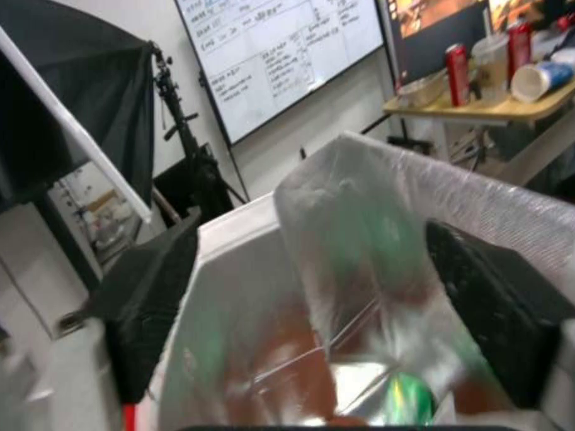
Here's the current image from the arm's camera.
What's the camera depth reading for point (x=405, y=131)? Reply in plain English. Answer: That's 9.3 feet.
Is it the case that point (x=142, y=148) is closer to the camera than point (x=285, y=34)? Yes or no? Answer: Yes.
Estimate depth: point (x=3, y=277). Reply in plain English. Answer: Somewhere near 2.7 feet.
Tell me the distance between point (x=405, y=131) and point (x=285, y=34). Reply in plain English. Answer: Around 4.2 feet.
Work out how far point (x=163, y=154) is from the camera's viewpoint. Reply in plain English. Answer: I'd say 8.3 feet.
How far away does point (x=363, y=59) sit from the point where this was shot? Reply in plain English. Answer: Close to 8.5 feet.
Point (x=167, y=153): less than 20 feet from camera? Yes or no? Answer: Yes.
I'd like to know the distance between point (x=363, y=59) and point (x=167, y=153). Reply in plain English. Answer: ~5.7 feet
